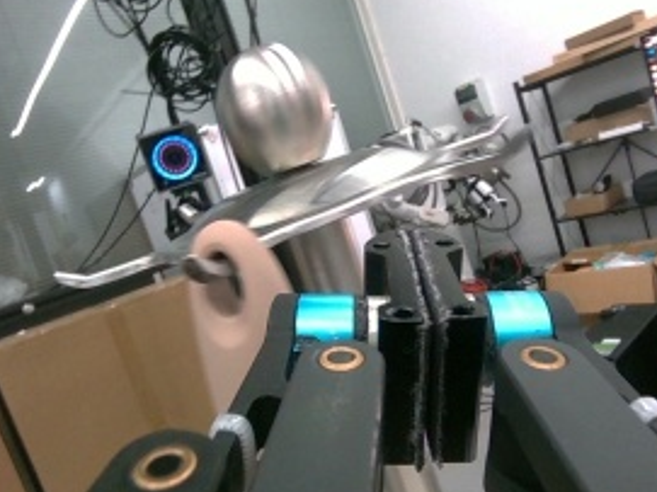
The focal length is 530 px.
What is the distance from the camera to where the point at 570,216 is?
2.835 metres

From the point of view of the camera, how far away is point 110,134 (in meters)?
2.707

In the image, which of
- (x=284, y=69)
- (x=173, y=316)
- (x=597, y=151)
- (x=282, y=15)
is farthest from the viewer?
(x=282, y=15)

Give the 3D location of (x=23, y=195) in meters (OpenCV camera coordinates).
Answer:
(-1.386, -0.231, 2.462)

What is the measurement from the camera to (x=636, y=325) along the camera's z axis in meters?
1.502

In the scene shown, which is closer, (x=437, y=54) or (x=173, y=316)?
(x=173, y=316)

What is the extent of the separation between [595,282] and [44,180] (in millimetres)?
2563

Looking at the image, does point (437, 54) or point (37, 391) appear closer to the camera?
point (37, 391)

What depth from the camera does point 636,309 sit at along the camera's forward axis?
5.326 ft

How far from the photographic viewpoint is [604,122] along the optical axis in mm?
2632

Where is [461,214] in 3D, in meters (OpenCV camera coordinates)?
(0.754, -0.177, 2.942)

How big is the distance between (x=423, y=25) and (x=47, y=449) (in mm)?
3046

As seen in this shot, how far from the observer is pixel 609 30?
2.506 meters

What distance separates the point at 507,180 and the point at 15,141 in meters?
2.610

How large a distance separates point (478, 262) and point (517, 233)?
0.976 feet

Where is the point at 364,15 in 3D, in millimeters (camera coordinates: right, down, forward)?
(253, -1574, 3615)

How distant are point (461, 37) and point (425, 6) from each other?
0.340 m

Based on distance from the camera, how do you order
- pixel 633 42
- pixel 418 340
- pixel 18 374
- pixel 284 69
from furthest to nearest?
1. pixel 633 42
2. pixel 18 374
3. pixel 284 69
4. pixel 418 340

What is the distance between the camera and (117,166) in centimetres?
271.3

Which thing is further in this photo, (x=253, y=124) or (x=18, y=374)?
(x=18, y=374)

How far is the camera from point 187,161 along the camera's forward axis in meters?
1.184

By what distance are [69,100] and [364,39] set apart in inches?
76.14

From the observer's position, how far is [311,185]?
149 mm
